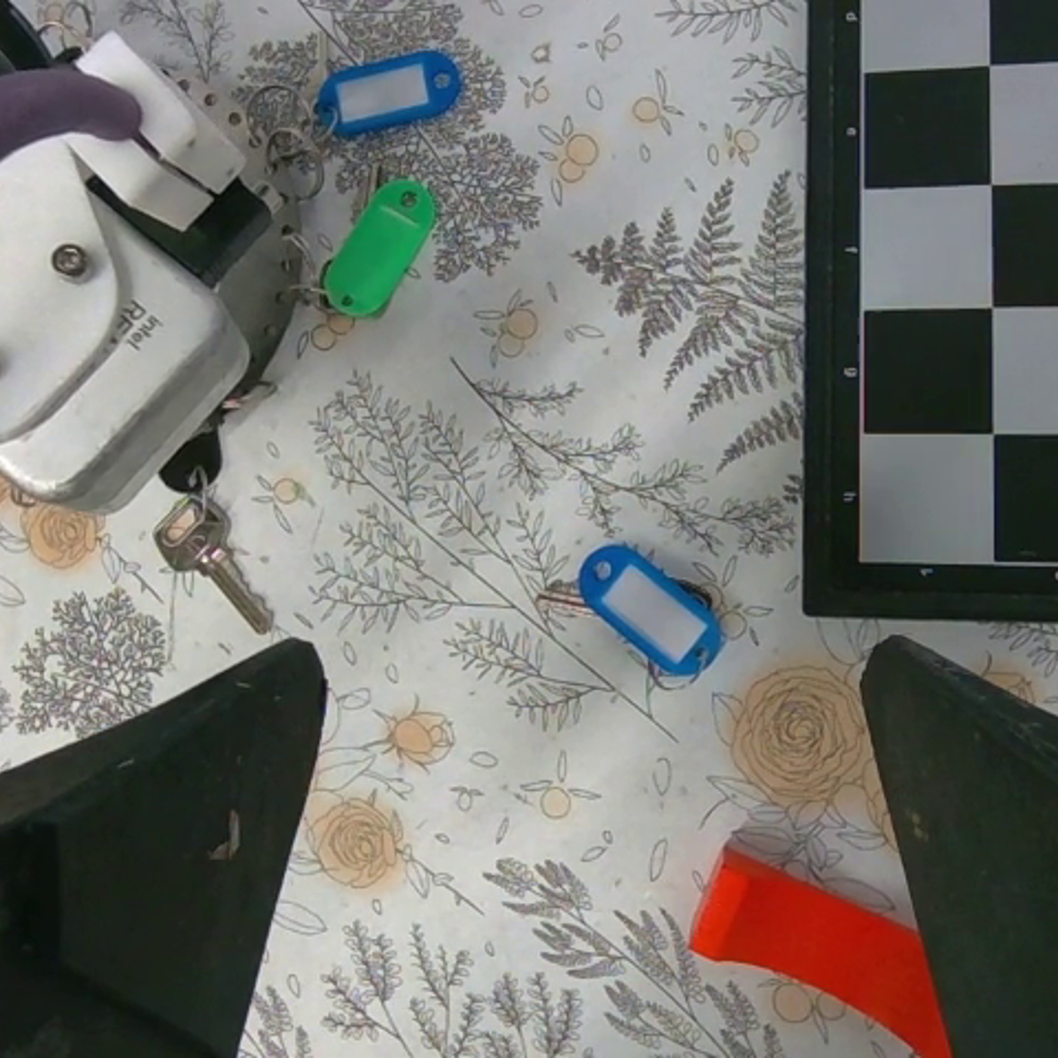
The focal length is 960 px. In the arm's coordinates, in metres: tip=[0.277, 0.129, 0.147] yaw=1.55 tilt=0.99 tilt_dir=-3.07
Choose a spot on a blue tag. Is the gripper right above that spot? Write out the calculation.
Blue tag: at (644, 605)
Going straight down, the gripper lands at: (662, 652)
Offset right in the image ≈ -0.005 m
Offset up in the image ≈ 0.014 m
Image right, in the arm's axes = (cos(yaw), sin(yaw)) = (cos(1.55), sin(1.55)) = (0.021, 1.000)
Image up, in the arm's axes = (-sin(yaw), cos(yaw)) = (-1.000, 0.021)
Move = offset right × image right + offset up × image up = -0.005 × (0.021, 1.000) + 0.014 × (-1.000, 0.021) = (-0.014, -0.005) m
Target = tip + move = (0.277, 0.129) + (-0.014, -0.005) = (0.263, 0.124) m
Distance to move = √((-0.014)² + (-0.005)²) = 0.015 m
Lined up (within 0.02 m)? 0.015 < 0.02, so yes
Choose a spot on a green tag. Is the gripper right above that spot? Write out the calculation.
Green tag: at (364, 274)
Going straight down, the gripper lands at: (662, 652)
Offset right in the image ≈ -0.095 m
Offset up in the image ≈ 0.121 m
Image right, in the arm's axes = (cos(yaw), sin(yaw)) = (cos(1.55), sin(1.55)) = (0.021, 1.000)
Image up, in the arm's axes = (-sin(yaw), cos(yaw)) = (-1.000, 0.021)
Move = offset right × image right + offset up × image up = -0.095 × (0.021, 1.000) + 0.121 × (-1.000, 0.021) = (-0.123, -0.092) m
Target = tip + move = (0.277, 0.129) + (-0.123, -0.092) = (0.154, 0.037) m
Distance to move = √((-0.123)² + (-0.092)²) = 0.154 m
Lined up (within 0.02 m)? 0.154 ≥ 0.02, so no
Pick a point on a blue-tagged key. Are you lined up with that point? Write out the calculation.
Blue-tagged key: at (384, 93)
Going straight down, the gripper lands at: (662, 652)
Offset right in the image ≈ -0.089 m
Offset up in the image ≈ 0.183 m
Image right, in the arm's axes = (cos(yaw), sin(yaw)) = (cos(1.55), sin(1.55)) = (0.021, 1.000)
Image up, in the arm's axes = (-sin(yaw), cos(yaw)) = (-1.000, 0.021)
Move = offset right × image right + offset up × image up = -0.089 × (0.021, 1.000) + 0.183 × (-1.000, 0.021) = (-0.185, -0.085) m
Target = tip + move = (0.277, 0.129) + (-0.185, -0.085) = (0.092, 0.044) m
Distance to move = √((-0.185)² + (-0.085)²) = 0.204 m
Lined up (within 0.02 m)? 0.204 ≥ 0.02, so no
